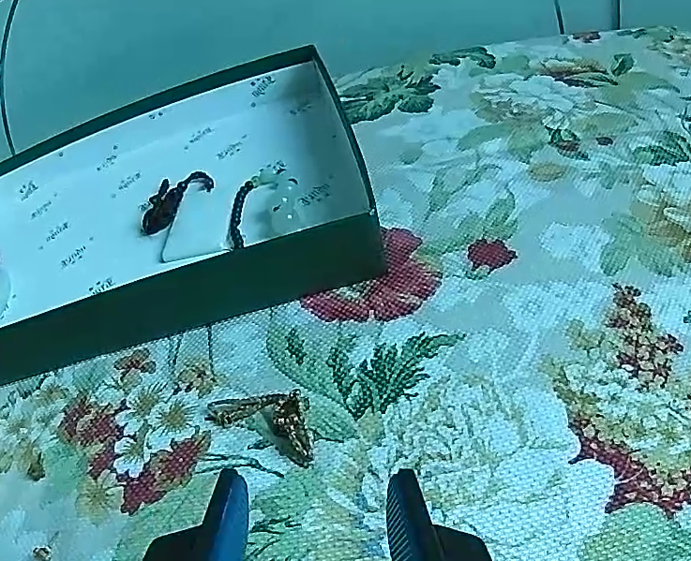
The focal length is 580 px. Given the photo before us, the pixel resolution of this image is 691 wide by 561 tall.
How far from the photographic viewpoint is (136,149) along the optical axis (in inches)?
15.75

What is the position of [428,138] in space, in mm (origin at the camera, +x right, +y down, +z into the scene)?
(48, -83, 326)

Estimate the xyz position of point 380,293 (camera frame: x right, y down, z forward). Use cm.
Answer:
(1.5, 0.5, 24.4)

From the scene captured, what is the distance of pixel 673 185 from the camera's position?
25.7 cm

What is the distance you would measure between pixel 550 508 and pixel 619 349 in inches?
2.72

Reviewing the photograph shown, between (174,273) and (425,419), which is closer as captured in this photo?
(425,419)

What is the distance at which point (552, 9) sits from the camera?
439 mm

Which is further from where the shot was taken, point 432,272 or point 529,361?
point 432,272

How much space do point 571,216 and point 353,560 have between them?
180 millimetres

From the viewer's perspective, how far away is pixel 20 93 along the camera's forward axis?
418 mm

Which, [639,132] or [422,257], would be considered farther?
[639,132]

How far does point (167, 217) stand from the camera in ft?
1.026

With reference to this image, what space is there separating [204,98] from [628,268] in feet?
0.979

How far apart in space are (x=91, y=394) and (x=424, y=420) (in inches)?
5.78

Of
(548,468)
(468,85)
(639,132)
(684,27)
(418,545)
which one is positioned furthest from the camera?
(684,27)

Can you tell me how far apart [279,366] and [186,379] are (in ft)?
0.136

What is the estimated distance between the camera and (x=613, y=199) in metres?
0.258

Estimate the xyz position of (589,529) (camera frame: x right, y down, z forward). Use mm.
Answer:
(76, 74, 153)

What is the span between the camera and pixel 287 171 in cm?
32.5

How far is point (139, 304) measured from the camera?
23.6 cm

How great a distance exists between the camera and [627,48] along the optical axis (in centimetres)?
37.5

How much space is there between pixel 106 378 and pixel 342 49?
0.324m

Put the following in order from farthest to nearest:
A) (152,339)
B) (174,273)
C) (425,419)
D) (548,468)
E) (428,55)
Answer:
(428,55), (152,339), (174,273), (425,419), (548,468)
